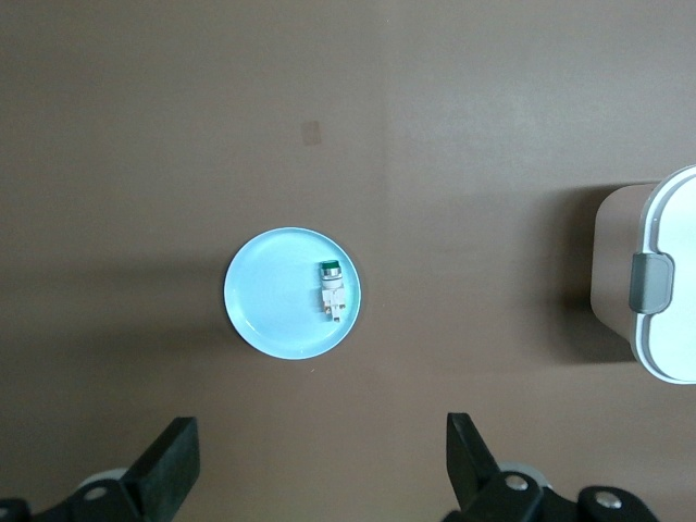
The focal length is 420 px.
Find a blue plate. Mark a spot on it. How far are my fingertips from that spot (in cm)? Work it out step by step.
Where the fingertips would meet: at (324, 425), depth ≈ 16.4 cm
Blue plate: at (274, 307), depth ≈ 58.4 cm
Ahead = object depth − fingertip depth = 58.4 − 16.4 = 42.0 cm
Right of the fingertips ≈ -9.6 cm
Down from the fingertips ≈ -0.5 cm
Straight-line distance = √(ahead² + right² + down²) = √(42.0² + (-9.6)² + (-0.5)²) = 43.1 cm
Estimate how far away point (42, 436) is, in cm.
62.0
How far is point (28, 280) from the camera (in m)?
0.58
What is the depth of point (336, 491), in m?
0.65
